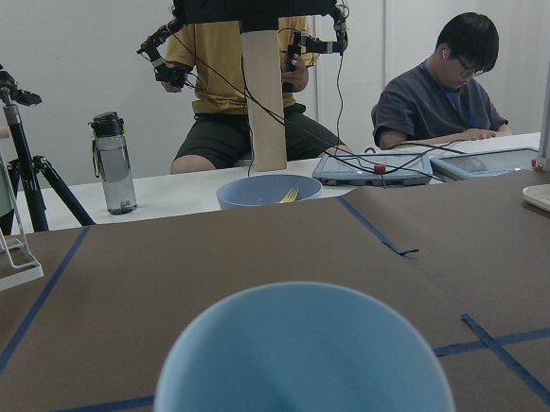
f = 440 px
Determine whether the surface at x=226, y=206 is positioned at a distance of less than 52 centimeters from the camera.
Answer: Nope
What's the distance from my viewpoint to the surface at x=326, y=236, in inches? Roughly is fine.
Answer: From the lens, the surface at x=326, y=236 is about 23 inches away.
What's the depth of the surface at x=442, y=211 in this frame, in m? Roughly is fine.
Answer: From where the picture was taken, the surface at x=442, y=211 is about 0.64 meters away.
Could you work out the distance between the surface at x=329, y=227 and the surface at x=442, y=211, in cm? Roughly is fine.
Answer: Measured point to point, the surface at x=329, y=227 and the surface at x=442, y=211 are 17 centimeters apart.
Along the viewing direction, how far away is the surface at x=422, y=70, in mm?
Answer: Along the camera's viewing axis, the surface at x=422, y=70 is 1742 millimeters out.
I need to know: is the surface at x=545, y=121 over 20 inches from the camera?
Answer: Yep
